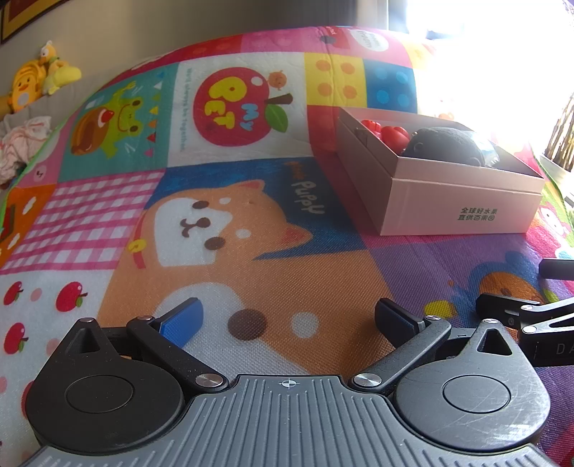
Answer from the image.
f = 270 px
(1) Estimate depth: the spot at pixel (130, 275). Reply in plain English.
Solution: Close to 6.9 in.
(2) Distance of the spot at pixel (292, 454) from the lens? Reply in plain English.
Solution: The depth is 1.5 in.
(3) What's the distance from my viewpoint to the spot at pixel (453, 321)? Reply in plain English.
Solution: 5.4 in.
(4) Which is nearer in depth, the spot at pixel (388, 209) or the spot at pixel (127, 200)? Reply in plain English.
Solution: Should be the spot at pixel (388, 209).
